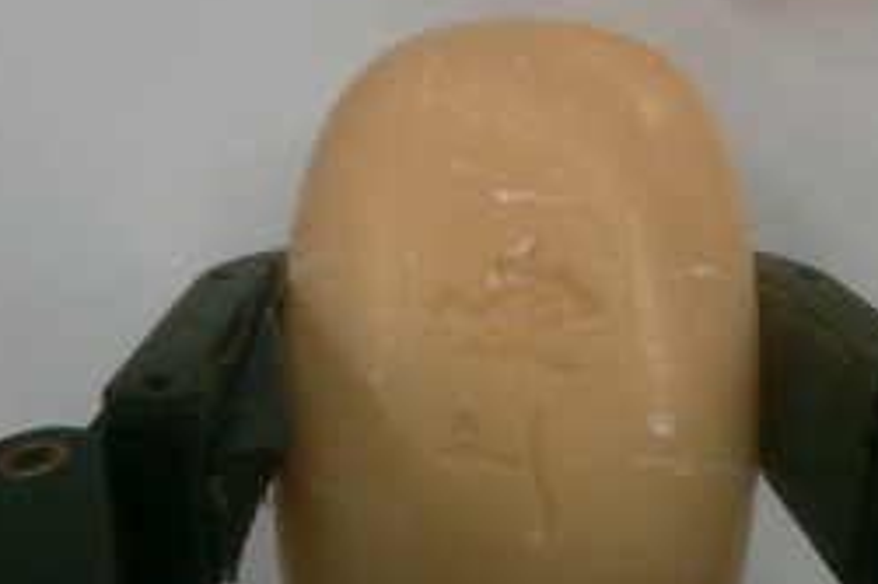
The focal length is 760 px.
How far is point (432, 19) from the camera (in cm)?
16.8
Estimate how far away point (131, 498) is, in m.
0.066
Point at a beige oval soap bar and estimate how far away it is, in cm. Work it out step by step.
Location: (522, 298)
Endpoints: (288, 346), (753, 346)
Size in pixels = 753 − 288 = 465 px
True size ≈ 5.2 cm
Depth = focal length × true size / size in pixels = 760 × 5.2 / 465 = 8.5 cm
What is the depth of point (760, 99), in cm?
16.0
